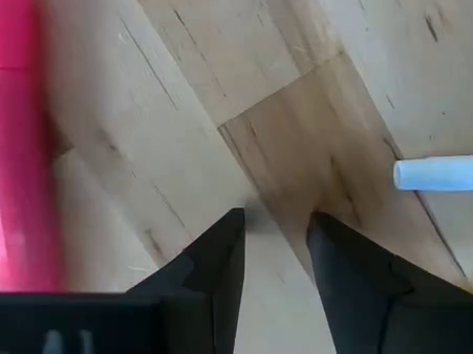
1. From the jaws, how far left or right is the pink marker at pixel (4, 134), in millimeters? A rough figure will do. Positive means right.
-84
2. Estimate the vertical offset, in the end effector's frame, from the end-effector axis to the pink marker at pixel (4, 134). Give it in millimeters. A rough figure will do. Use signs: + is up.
+31
